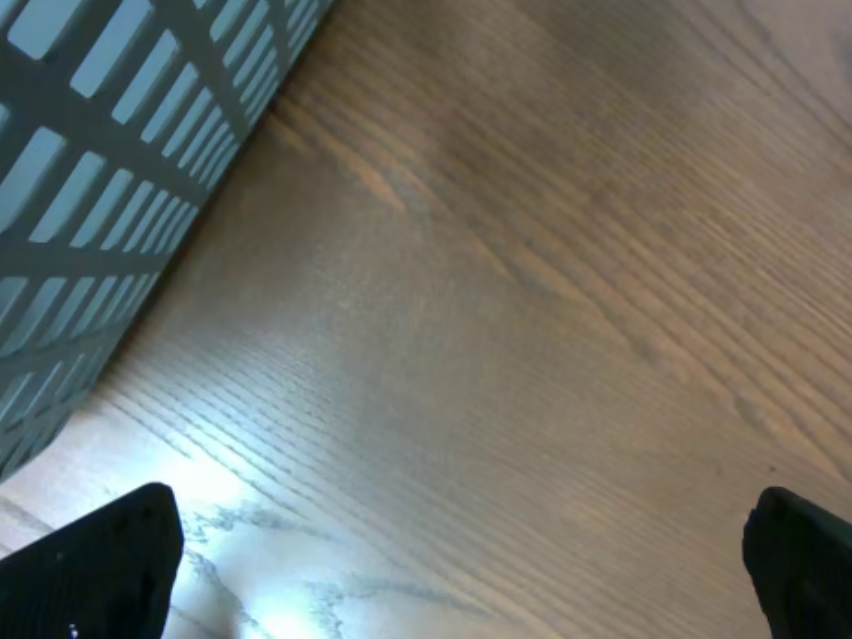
claw alignment to the grey slatted basket at (41,201) ... 10.2 centimetres to the left; 3.2 centimetres up
fingers to the grey slatted basket at (41,201) forward along the gripper's pointing direction ... 7.1 centimetres
